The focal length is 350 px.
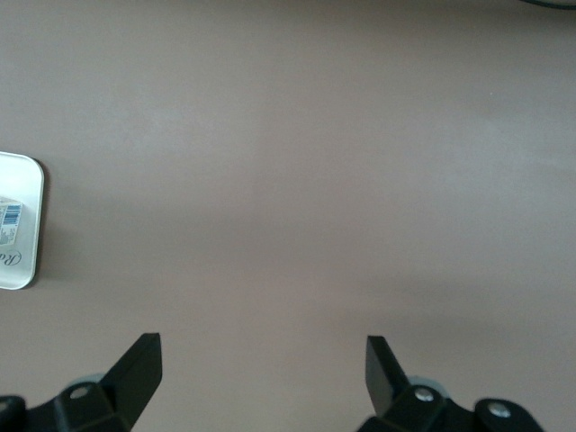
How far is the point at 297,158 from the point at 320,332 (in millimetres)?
289

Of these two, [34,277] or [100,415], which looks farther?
[34,277]

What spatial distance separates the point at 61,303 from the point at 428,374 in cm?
62.8

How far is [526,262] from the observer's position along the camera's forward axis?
0.569 metres

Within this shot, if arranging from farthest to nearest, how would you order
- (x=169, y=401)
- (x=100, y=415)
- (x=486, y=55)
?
(x=169, y=401) > (x=486, y=55) > (x=100, y=415)

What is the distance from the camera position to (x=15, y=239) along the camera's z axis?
1.838 ft

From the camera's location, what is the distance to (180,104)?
55.2cm

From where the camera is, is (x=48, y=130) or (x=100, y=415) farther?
(x=48, y=130)

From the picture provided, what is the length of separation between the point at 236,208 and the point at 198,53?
0.824 ft

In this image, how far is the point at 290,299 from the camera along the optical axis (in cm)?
57.5

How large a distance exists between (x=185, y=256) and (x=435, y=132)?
44.9cm

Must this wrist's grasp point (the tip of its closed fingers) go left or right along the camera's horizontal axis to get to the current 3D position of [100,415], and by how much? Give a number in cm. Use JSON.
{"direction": "left", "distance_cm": 4.2}

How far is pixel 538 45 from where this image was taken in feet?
1.784

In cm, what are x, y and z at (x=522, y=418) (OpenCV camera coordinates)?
(6.3, 5.4, 9.3)

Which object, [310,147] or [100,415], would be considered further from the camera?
[310,147]

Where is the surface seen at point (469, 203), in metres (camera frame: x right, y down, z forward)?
(0.291, -0.022, 0.563)

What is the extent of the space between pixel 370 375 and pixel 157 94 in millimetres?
543

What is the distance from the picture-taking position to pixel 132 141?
1.827 ft

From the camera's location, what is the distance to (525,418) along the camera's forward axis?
94 mm

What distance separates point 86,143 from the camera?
0.557m

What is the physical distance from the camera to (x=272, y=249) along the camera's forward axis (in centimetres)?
56.9

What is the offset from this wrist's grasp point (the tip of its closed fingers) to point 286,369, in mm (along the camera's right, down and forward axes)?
(5, 196, 420)

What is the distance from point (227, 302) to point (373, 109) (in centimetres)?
39.3

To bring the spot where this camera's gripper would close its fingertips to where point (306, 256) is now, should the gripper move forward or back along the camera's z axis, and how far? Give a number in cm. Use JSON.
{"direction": "forward", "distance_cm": 40.6}

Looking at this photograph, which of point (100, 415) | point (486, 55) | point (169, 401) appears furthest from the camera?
point (169, 401)

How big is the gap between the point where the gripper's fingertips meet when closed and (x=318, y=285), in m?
0.417

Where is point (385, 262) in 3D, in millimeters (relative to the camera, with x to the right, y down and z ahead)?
(156, 74, 570)
